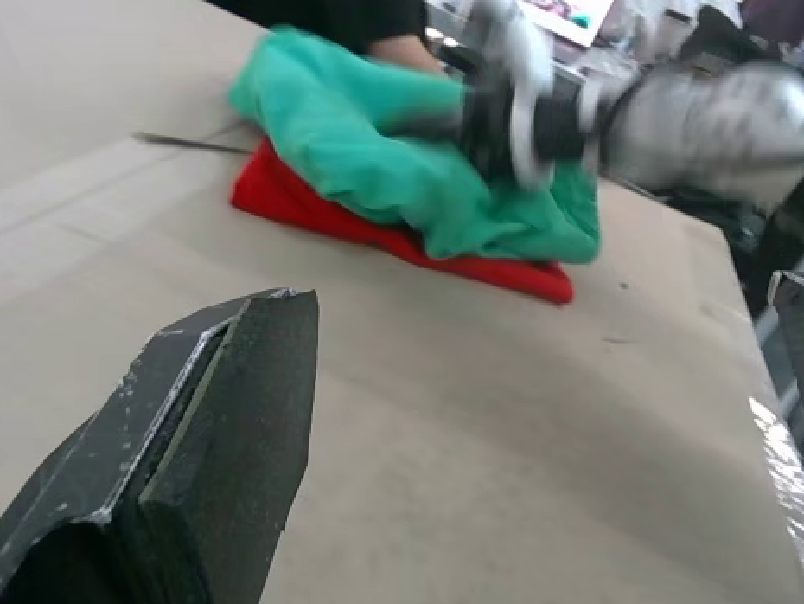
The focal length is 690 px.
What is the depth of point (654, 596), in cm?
23.5
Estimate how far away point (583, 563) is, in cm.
23.7
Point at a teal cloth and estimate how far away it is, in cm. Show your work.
Location: (320, 99)
Edges: (250, 63), (595, 253)
Apparent size = √((595 − 250)² + (253 − 63)²) = 394 px
Actual size ≈ 24.1 cm
Distance from the camera = focal length × actual size / apparent size = 690 × 24.1 / 394 = 42.2 cm
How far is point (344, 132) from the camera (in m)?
0.363
